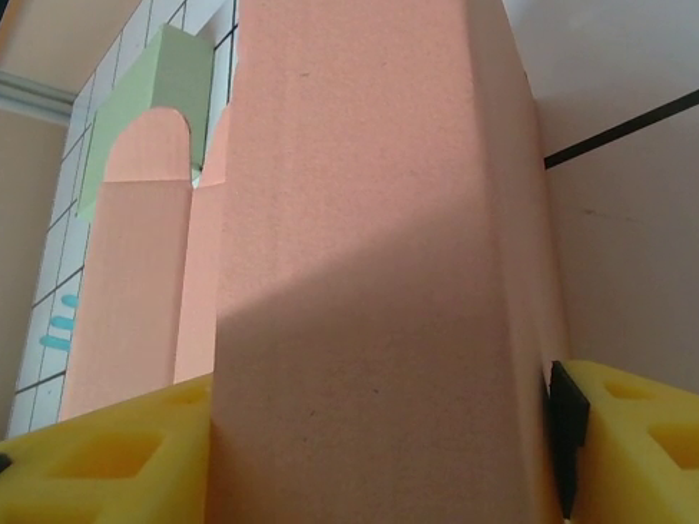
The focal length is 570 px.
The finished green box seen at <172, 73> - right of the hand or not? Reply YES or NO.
NO
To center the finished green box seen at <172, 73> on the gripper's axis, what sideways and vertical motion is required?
6.2 in to the left, 1.3 in down
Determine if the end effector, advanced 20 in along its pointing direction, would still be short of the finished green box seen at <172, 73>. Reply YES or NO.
NO
